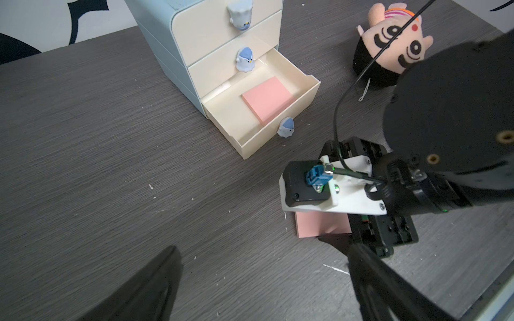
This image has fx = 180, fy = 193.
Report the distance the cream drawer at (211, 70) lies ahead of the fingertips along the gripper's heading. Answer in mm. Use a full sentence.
In the gripper's forward direction, the gap from the tips to the cream drawer at (211, 70) measures 205 millimeters.
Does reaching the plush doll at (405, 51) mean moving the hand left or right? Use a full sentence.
In this image, the plush doll at (405, 51) sits on the gripper's right.
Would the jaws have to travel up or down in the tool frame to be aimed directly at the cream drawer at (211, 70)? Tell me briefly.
It's up in the gripper's frame.
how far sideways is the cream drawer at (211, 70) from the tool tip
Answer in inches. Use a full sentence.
Seen from the wrist camera, the cream drawer at (211, 70) is offset from the fingertips by 2.7 inches to the left.
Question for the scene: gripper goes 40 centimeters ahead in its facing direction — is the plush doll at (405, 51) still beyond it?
No.
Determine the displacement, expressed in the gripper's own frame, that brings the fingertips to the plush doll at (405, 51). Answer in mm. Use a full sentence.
The gripper should go 235 millimeters to the right, 96 millimeters up and 267 millimeters forward.
